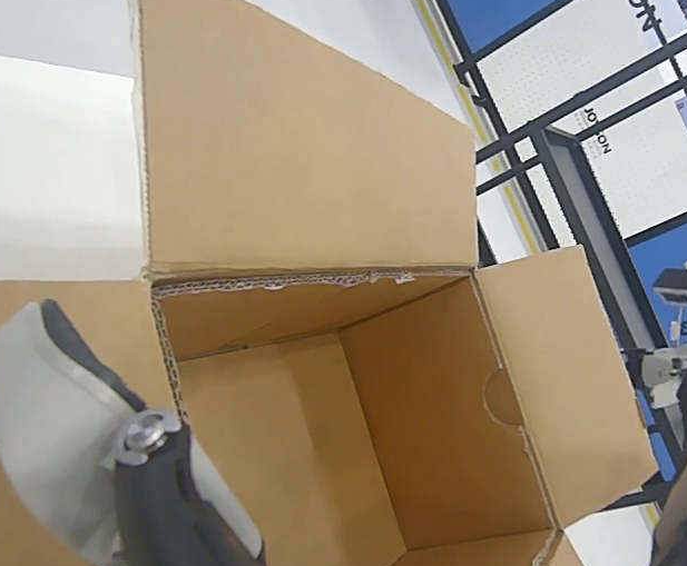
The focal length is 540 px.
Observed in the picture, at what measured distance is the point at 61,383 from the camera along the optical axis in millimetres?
85

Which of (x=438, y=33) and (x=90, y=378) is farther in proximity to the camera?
(x=438, y=33)

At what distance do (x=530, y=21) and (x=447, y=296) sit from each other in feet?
10.508

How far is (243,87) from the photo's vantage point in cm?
25.0

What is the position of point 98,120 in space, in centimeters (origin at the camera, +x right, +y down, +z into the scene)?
(-17.6, -11.8, 42.4)

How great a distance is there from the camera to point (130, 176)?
427 millimetres

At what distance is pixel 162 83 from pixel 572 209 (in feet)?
3.013

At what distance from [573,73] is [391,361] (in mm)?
3076

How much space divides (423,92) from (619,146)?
3.787 ft

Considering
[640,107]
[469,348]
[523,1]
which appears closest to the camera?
[469,348]

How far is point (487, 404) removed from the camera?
0.441 metres

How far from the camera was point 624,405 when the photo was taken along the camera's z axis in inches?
17.49

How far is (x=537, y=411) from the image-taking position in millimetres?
428

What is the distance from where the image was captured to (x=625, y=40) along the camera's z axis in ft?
9.015

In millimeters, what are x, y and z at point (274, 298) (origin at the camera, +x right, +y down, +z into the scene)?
(-38, 9, 312)

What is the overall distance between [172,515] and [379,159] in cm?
27.6

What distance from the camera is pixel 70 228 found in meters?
0.377

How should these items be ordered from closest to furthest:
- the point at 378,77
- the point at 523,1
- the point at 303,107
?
the point at 303,107 → the point at 378,77 → the point at 523,1

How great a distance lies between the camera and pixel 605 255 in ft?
3.455

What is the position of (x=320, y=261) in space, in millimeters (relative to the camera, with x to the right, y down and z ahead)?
(-12, -11, 285)

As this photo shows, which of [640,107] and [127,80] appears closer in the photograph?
[127,80]

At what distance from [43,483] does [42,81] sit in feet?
1.287

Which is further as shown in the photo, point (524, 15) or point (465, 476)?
point (524, 15)
